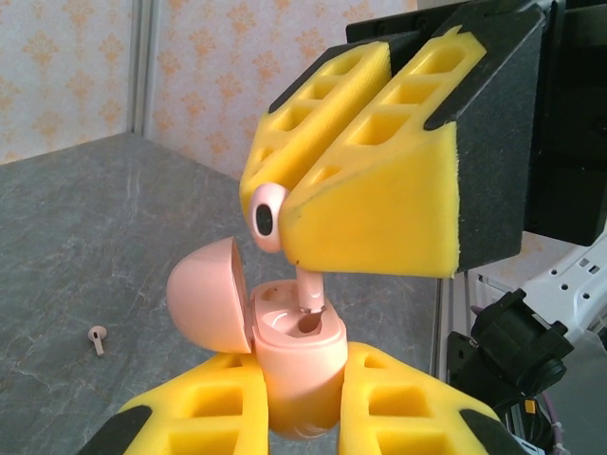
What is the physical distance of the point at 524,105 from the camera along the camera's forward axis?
7.8 cm

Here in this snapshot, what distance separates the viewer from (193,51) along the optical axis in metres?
0.74

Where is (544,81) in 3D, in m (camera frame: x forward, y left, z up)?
(0.095, -0.063, 0.038)

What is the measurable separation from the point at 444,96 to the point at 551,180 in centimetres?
5.7

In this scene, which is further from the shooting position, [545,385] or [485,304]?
[485,304]

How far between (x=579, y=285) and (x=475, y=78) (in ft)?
1.23

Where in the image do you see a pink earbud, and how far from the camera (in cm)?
(268, 216), 7.9 cm

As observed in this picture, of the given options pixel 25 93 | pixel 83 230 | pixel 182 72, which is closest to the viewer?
pixel 83 230

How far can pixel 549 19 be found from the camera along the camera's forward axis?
8.8 cm

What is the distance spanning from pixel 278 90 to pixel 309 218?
2.264 ft

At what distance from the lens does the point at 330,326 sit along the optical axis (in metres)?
0.08

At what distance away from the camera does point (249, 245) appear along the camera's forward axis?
0.59 metres

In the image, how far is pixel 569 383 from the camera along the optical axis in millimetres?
541

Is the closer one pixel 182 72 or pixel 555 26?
pixel 555 26

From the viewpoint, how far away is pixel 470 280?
696mm

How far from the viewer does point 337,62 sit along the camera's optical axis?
0.362 ft

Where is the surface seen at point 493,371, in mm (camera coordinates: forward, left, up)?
(405, -213, -156)

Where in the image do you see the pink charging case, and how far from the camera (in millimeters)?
(296, 360), 71 millimeters

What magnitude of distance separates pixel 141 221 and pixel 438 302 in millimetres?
488
